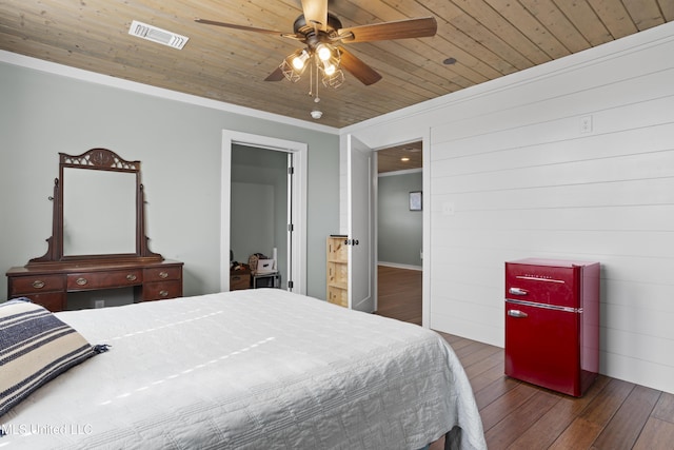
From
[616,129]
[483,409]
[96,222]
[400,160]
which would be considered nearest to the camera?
[483,409]

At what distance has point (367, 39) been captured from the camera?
202cm

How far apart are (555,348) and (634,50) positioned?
7.25 feet

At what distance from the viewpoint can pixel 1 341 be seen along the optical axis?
3.21 ft

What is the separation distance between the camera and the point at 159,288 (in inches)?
124

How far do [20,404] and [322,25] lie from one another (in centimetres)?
199

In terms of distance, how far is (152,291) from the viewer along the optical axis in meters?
3.12

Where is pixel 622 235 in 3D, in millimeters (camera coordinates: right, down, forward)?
(2114, 78, 2646)

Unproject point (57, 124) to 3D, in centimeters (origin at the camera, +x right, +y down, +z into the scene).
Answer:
(-241, -86, 309)

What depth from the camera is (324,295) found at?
4.92 metres

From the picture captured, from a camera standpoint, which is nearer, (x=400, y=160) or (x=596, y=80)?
(x=596, y=80)

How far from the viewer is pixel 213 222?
12.9 feet

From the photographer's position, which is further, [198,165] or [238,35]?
[198,165]

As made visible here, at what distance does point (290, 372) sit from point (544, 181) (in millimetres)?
2861

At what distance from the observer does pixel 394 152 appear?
6375mm

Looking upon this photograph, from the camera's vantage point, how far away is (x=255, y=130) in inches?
169

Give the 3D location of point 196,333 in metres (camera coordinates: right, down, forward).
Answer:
(-0.59, 0.46, 1.50)

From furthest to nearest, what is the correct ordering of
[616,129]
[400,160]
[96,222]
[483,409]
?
[400,160], [96,222], [616,129], [483,409]

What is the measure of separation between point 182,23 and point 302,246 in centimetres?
286

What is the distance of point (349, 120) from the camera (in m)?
4.74

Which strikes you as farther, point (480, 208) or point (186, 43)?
point (480, 208)

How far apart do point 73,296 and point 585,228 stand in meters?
4.36

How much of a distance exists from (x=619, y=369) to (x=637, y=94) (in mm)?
2016
